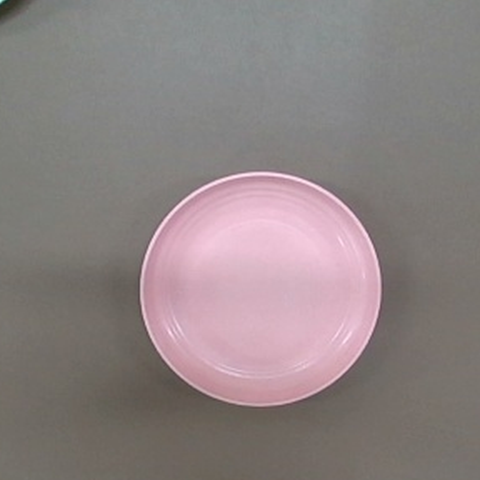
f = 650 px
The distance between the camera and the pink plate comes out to 0.55 meters.
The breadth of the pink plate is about 0.20 meters.
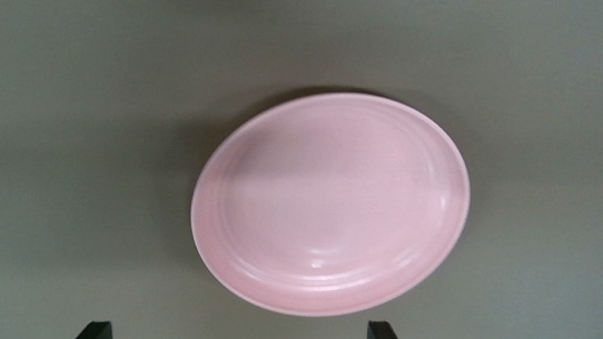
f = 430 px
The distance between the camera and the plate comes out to 0.33 meters.
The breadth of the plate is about 0.20 meters.
